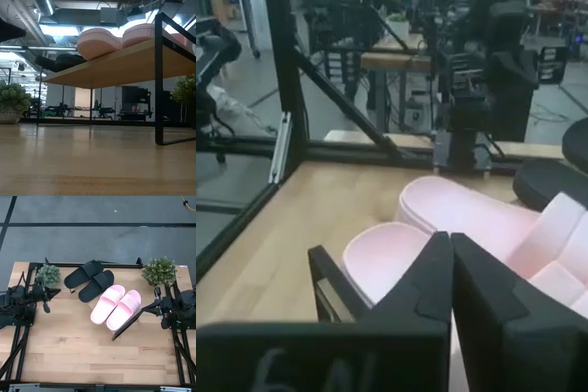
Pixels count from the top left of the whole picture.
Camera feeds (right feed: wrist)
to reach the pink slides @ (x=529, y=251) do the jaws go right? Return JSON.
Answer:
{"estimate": true}
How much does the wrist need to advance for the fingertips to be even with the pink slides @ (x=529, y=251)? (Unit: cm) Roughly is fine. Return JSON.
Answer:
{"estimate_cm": 11}
